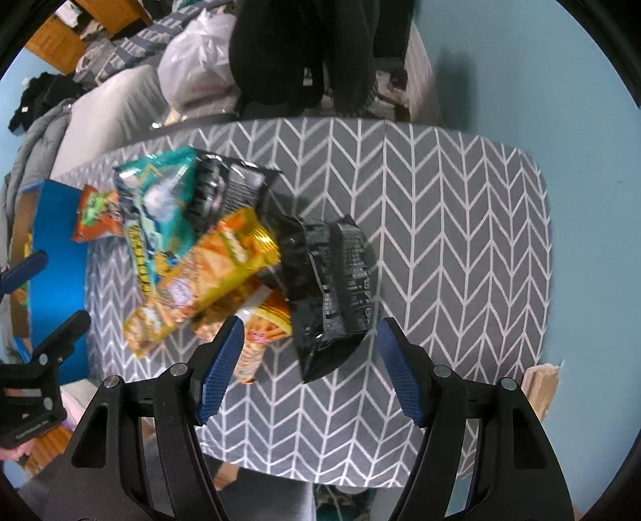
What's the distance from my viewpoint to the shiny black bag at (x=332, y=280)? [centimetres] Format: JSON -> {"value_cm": 16}
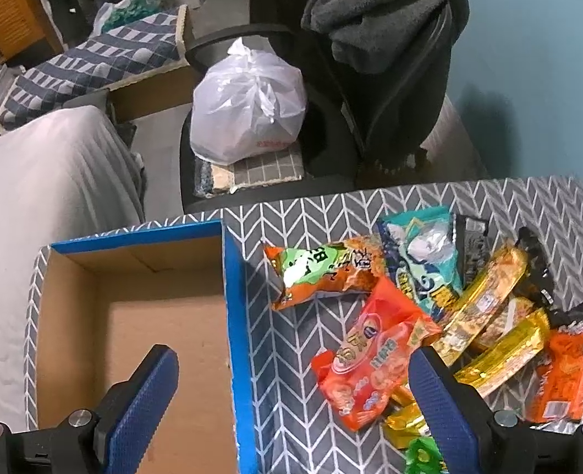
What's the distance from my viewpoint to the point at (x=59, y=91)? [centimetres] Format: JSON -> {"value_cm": 118}
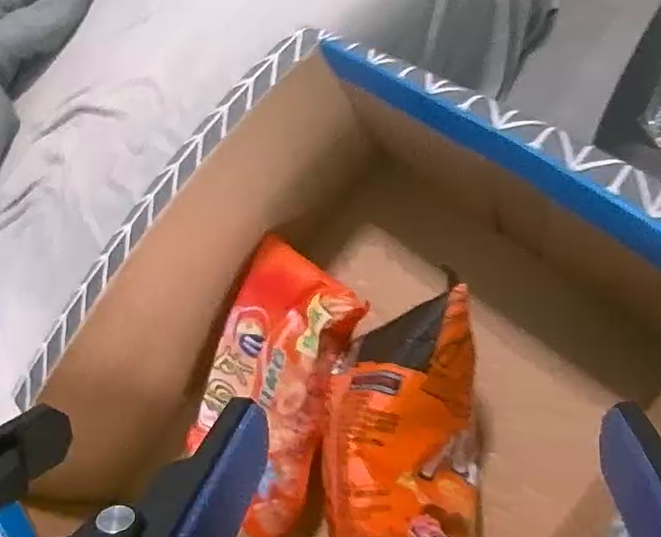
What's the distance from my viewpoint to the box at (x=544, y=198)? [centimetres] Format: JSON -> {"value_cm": 21}
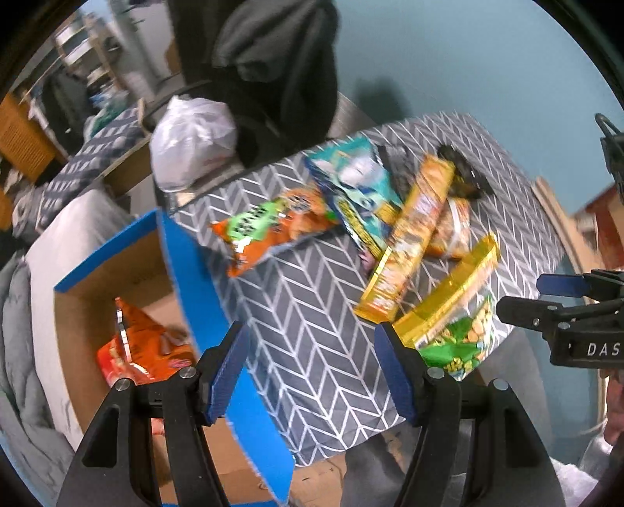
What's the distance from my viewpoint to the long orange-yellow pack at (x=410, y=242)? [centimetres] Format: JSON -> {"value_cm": 24}
